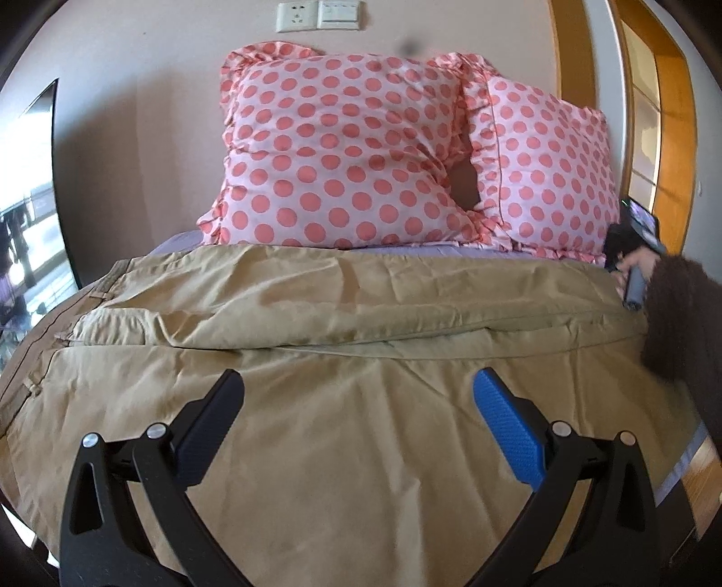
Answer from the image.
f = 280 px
Query: the depth at the spot at (523, 132)? Measure in cm.
Result: Approximately 39.5cm.
Query: Let me know the depth of the spot at (483, 504). Measure in cm.
Result: Approximately 10.8cm.
Query: Straight-line distance, the spot at (523, 132) to the spot at (299, 99)? Measure in cm.
Result: Approximately 41.7cm.
Query: Please tell me the depth of the spot at (387, 313) as seen from the camera. Measure in cm.
Result: Approximately 22.0cm.
Query: Depth difference? the spot at (299, 99) vs. the spot at (513, 302). Measure in cm.
Result: Approximately 12.9cm.
Query: Is distance camera to the spot at (261, 295) smaller than 11cm?
Result: No.
Query: Is the spot at (529, 92) out past 70cm from the camera?
Result: No.
